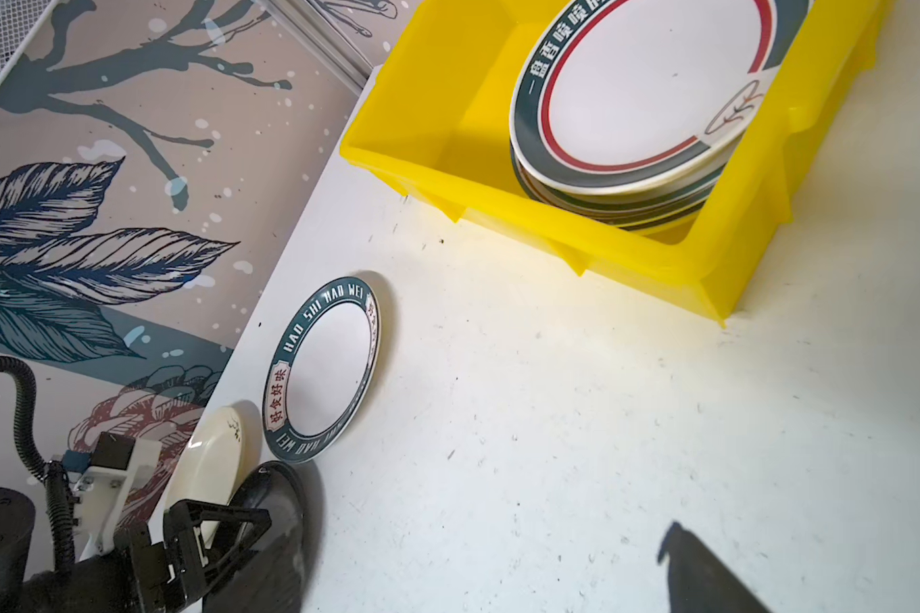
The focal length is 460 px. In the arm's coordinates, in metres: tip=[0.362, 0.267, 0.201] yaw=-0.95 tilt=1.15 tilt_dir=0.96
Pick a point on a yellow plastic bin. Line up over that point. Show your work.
Yellow plastic bin: pixel (430, 129)
Going straight down, the gripper lands at: (707, 581)
Offset right in the picture ≈ -0.165 m
Offset up in the picture ≈ 0.383 m
Picture right, in the arm's axes = (cos(yaw), sin(yaw)) = (cos(-0.95), sin(-0.95)) = (0.582, -0.813)
Picture up, in the arm's axes = (-sin(yaw), cos(yaw)) = (0.813, 0.582)
Move = offset right · picture right + offset up · picture up = -0.165 · (0.582, -0.813) + 0.383 · (0.813, 0.582) = (0.215, 0.357) m
Goal = tip + move = (0.362, 0.267) + (0.215, 0.357) = (0.577, 0.624) m
Length of the move = √(0.215² + 0.357²) = 0.417 m
Lined up already (within 0.02 m)? 0.417 ≥ 0.02, so no
